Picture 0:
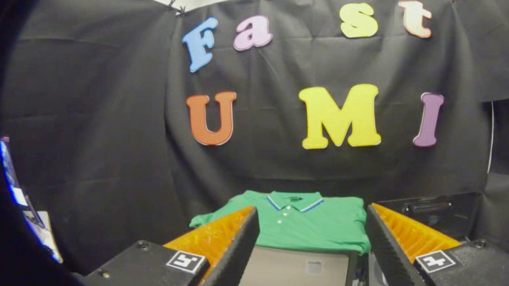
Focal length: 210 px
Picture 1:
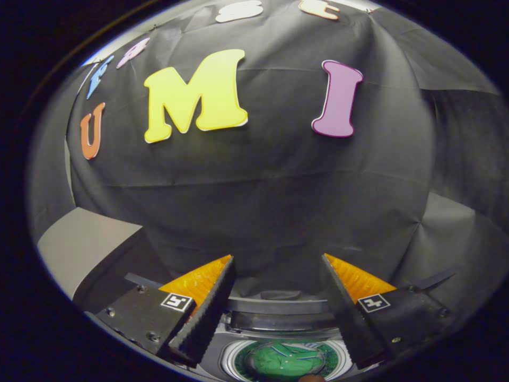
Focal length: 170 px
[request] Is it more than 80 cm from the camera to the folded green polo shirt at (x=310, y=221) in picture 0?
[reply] Nope
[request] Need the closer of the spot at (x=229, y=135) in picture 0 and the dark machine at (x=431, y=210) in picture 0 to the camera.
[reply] dark machine at (x=431, y=210) in picture 0
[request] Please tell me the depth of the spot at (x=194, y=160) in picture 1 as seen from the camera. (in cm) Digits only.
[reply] 51.4
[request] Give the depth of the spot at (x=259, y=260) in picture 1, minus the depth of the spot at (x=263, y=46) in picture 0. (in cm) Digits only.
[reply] -29.1
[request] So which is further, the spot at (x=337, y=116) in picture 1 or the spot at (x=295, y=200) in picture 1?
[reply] spot at (x=295, y=200) in picture 1
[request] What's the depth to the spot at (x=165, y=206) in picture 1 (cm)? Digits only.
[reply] 62.1
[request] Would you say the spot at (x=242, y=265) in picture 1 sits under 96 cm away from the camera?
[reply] Yep
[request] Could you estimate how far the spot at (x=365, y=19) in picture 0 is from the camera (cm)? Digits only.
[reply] 78.5
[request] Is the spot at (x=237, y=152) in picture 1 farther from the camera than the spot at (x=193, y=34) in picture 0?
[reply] Nope
